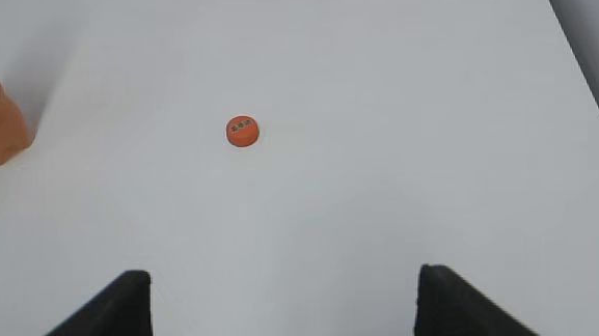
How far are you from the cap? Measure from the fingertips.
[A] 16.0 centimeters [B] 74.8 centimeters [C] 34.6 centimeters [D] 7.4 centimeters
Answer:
C
